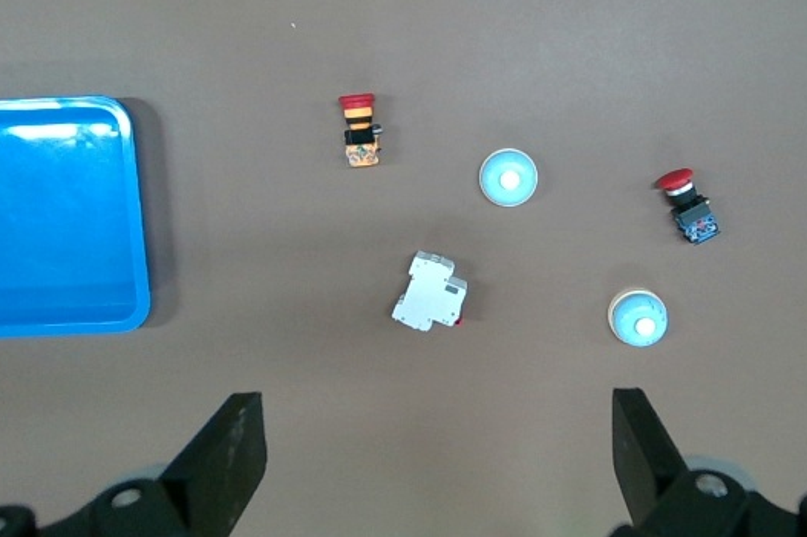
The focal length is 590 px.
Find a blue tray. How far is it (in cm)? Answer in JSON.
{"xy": [63, 221], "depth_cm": 67.4}
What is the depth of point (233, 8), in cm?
65.0
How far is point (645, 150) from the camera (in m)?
0.659
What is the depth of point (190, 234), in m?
0.676
